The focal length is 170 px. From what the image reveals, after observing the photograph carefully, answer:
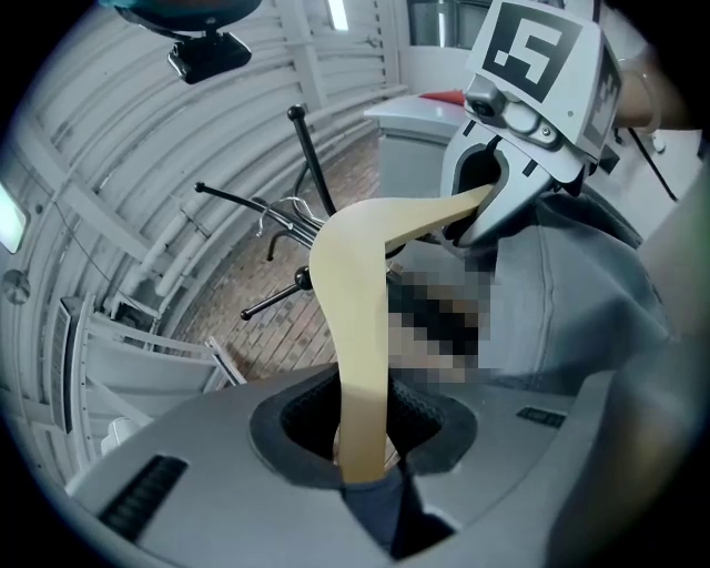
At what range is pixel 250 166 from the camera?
0.856 metres

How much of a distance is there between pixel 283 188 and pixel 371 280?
1.419 metres

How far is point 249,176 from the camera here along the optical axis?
2.889ft

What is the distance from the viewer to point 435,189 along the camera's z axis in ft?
1.121

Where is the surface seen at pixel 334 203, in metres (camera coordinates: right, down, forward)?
(-0.151, -0.528, 1.051)

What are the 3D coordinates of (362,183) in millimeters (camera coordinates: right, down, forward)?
(36, -719, 1112)

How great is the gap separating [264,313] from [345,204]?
2.663ft

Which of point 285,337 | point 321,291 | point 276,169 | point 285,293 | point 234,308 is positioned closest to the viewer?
point 321,291

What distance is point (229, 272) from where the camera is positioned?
93.4cm

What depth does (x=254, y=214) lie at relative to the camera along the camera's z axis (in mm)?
1089

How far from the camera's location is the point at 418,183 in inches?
14.00

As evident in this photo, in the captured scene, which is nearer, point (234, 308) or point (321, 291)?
point (321, 291)

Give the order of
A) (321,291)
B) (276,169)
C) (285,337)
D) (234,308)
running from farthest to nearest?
(276,169)
(234,308)
(285,337)
(321,291)

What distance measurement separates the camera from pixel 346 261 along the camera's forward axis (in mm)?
103

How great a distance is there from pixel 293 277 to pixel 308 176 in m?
1.005

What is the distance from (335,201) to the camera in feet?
3.485

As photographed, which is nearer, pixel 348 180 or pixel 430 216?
pixel 430 216

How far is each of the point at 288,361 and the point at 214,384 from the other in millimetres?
402

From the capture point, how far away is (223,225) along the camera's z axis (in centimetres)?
86.6

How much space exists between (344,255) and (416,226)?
49 mm

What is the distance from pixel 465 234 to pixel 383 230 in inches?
3.07

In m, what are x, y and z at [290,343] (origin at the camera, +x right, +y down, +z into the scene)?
(-0.297, 0.271, 0.689)

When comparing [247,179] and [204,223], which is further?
[247,179]
